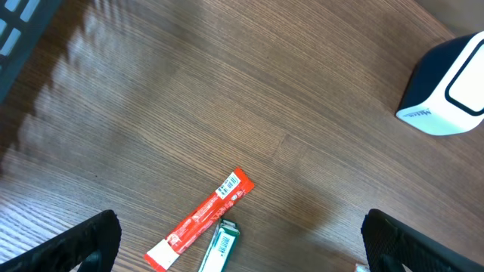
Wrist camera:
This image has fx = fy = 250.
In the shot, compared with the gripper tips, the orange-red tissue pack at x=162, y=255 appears lower.
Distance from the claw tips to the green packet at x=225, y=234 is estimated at 20.3 cm.
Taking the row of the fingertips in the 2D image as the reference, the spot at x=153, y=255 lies below it.
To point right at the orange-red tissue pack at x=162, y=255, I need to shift 9.7 cm left and 18.9 cm down.
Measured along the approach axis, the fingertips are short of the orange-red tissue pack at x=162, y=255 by 13.2 cm.
